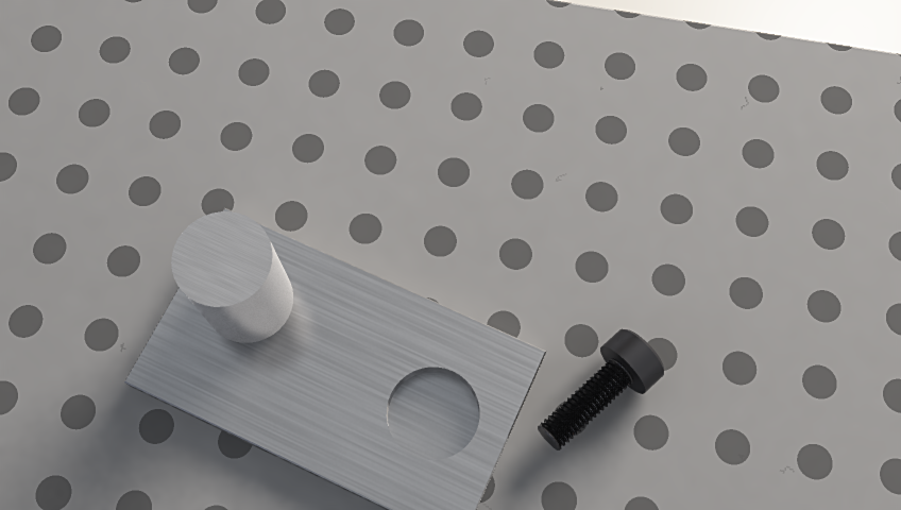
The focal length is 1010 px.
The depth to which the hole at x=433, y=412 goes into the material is 8 mm.
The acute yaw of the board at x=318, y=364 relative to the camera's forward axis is 65 deg.
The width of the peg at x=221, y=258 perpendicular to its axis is 33 mm.
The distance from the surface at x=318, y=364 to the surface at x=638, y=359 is 116 mm.
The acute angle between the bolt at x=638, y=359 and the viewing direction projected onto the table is 48 deg.
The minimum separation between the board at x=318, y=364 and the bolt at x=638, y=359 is 8 mm.
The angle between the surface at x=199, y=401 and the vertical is 90 deg.
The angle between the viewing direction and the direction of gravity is 19 deg.
